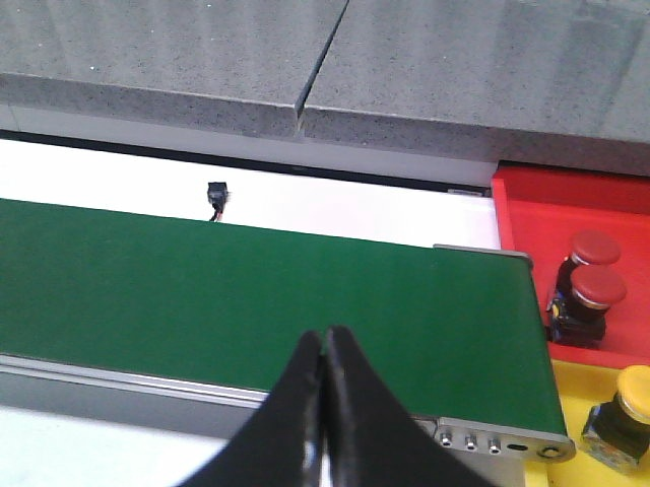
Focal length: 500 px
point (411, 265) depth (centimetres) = 39.4
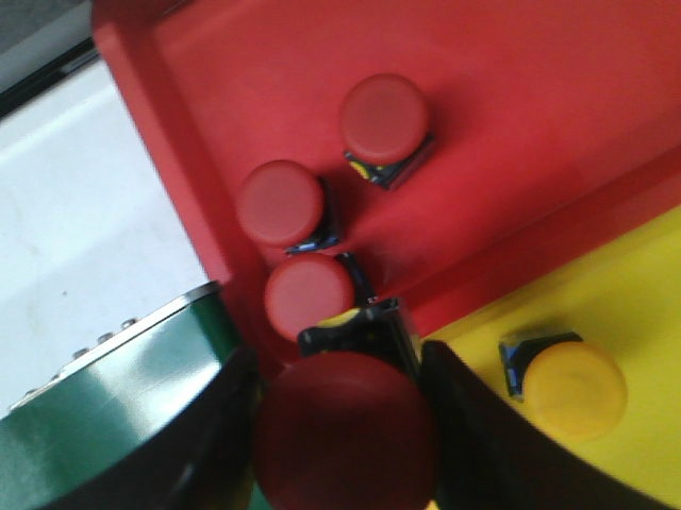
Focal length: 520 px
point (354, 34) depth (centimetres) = 30.1
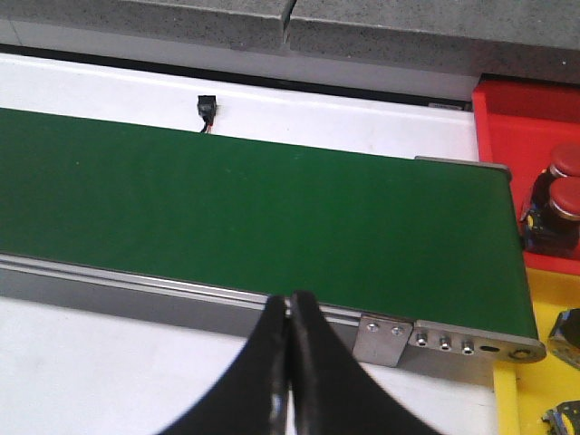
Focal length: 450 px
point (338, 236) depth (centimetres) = 32.6
